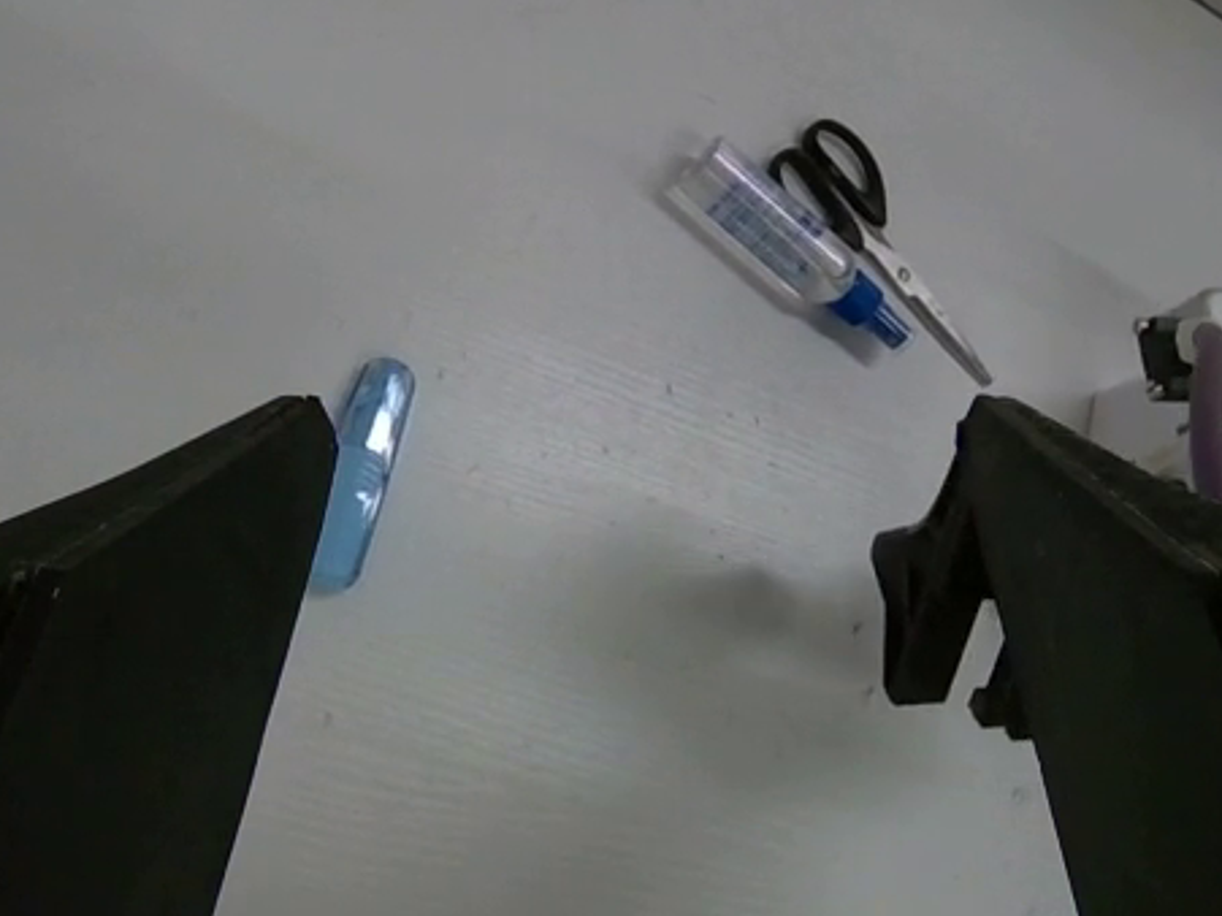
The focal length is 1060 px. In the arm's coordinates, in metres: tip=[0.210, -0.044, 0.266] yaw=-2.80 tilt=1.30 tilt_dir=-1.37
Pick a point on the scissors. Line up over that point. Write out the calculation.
Scissors: pixel (852, 204)
Going straight down, the gripper lands at: (348, 601)
Offset right in the picture ≈ 0.220 m
Offset up in the picture ≈ 0.198 m
Picture right, in the arm's axes = (cos(yaw), sin(yaw)) = (cos(-2.80), sin(-2.80)) = (-0.942, -0.335)
Picture up, in the arm's axes = (-sin(yaw), cos(yaw)) = (0.335, -0.942)
Move = offset right × picture right + offset up × picture up = 0.220 × (-0.942, -0.335) + 0.198 × (0.335, -0.942) = (-0.141, -0.260) m
New position = tip + move = (0.210, -0.044) + (-0.141, -0.260) = (0.069, -0.304) m
Length of the move = √((-0.141)² + (-0.260)²) = 0.296 m
Lined up before the move (within 0.02 m)? 0.296 ≥ 0.02, so no
